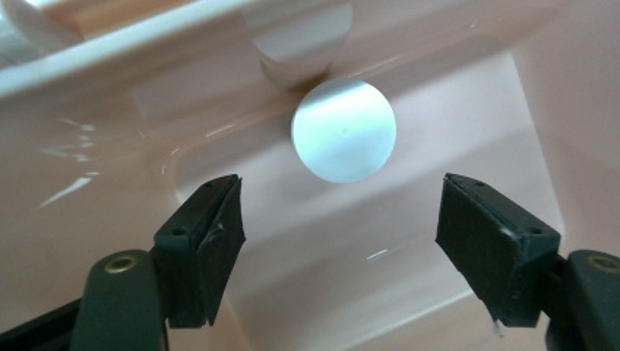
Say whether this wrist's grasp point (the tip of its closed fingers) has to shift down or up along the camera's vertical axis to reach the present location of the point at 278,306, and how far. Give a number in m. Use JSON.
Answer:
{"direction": "down", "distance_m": 0.069}

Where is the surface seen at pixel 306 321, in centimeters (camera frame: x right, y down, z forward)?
(-0.2, 8.6, 18.7)

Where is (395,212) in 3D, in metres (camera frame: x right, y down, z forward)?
(0.049, 0.021, 0.183)

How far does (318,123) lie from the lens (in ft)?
0.39

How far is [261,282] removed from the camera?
182 millimetres

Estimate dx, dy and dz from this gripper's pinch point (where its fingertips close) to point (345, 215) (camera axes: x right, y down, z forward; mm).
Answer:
(11, 15, 67)

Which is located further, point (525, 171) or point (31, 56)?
point (525, 171)

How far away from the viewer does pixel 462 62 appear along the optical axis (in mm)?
175

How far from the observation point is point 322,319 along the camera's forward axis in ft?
0.61

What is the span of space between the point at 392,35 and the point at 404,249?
0.391 ft

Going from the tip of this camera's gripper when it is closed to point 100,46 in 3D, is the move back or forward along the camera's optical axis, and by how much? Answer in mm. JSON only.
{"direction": "back", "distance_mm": 68}

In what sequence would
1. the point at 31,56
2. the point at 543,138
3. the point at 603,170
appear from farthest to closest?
1. the point at 543,138
2. the point at 603,170
3. the point at 31,56

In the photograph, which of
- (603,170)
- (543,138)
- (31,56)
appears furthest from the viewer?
(543,138)

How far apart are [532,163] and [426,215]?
0.07m

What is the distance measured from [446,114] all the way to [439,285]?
0.334 feet

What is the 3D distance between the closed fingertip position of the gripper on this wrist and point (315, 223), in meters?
0.07

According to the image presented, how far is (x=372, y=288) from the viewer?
0.19m

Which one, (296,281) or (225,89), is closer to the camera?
(225,89)

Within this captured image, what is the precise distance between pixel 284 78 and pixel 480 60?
11.1cm

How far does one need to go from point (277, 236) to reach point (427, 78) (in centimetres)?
12.1

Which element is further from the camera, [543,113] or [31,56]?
[543,113]

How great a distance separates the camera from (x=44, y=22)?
0.155 feet

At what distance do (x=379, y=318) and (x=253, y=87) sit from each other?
0.15m

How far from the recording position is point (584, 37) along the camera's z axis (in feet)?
0.47

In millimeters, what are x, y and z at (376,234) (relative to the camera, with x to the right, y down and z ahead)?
(38, 34, 184)

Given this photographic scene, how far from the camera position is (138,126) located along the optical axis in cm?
16.2

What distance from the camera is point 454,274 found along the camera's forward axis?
7.53 inches
